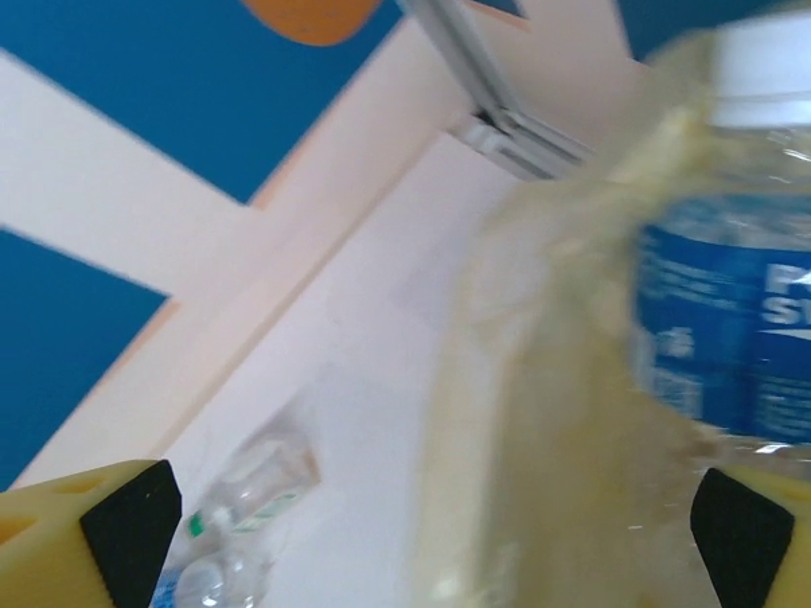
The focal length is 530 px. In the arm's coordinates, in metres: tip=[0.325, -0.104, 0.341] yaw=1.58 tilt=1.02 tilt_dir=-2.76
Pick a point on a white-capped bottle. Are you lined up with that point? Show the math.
White-capped bottle: at (753, 328)
Spot straight below the gripper: (520, 506)
Error right in the picture ≈ 0.056 m
Error up in the picture ≈ 0.033 m
Picture right, in the arm's axes = (cos(yaw), sin(yaw)) = (cos(1.58), sin(1.58)) = (-0.009, 1.000)
Picture up, in the arm's axes = (-sin(yaw), cos(yaw)) = (-1.000, -0.009)
Move = error right × picture right + error up × picture up = 0.056 × (-0.009, 1.000) + 0.033 × (-1.000, -0.009) = (-0.034, 0.056) m
New position = tip + move = (0.325, -0.104) + (-0.034, 0.056) = (0.291, -0.048) m
Length of the move = √((-0.034)² + 0.056²) = 0.066 m
Lined up (within 0.02 m)? 0.066 ≥ 0.02, so no
